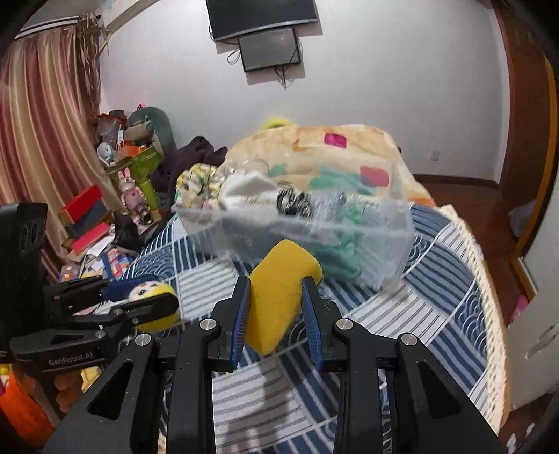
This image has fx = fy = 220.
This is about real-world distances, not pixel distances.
Question: how far away is pixel x=399, y=220 from pixel x=345, y=364
Answer: Around 15.4 cm, point to point.

Question: Where in the image can you see the blue patterned bedspread?
Answer: x=437, y=297

